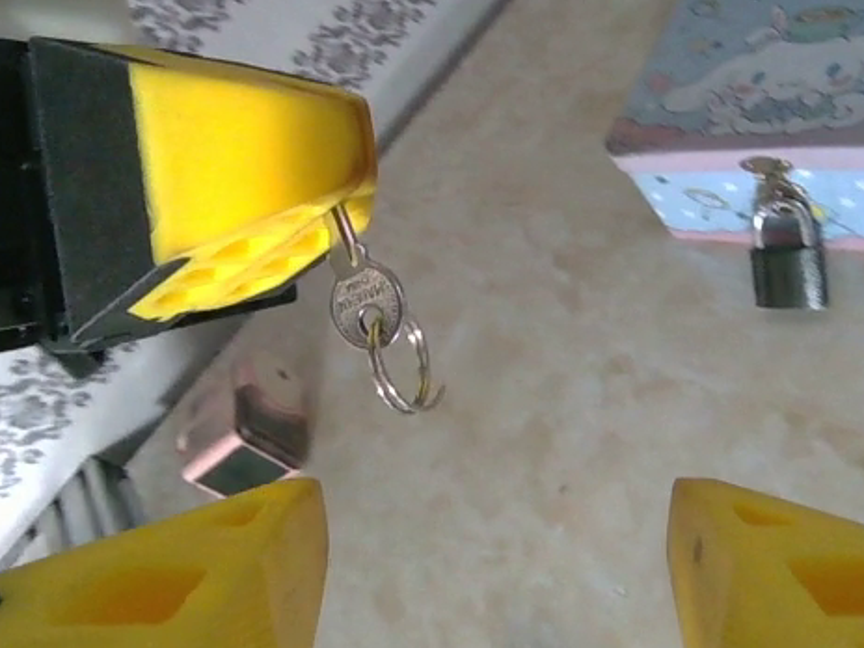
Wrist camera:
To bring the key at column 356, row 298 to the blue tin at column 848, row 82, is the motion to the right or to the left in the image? right
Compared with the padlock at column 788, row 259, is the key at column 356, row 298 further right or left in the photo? left
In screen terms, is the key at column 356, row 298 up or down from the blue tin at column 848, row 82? down
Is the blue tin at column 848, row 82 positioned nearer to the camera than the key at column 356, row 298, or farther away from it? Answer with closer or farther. farther
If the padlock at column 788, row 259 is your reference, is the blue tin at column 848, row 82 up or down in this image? up
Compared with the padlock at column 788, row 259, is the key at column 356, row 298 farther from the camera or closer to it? closer
